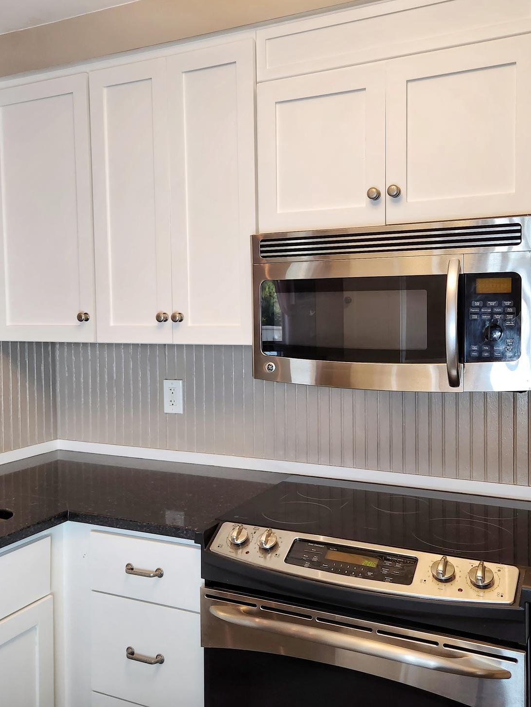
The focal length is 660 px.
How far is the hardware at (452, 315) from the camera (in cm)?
154.8
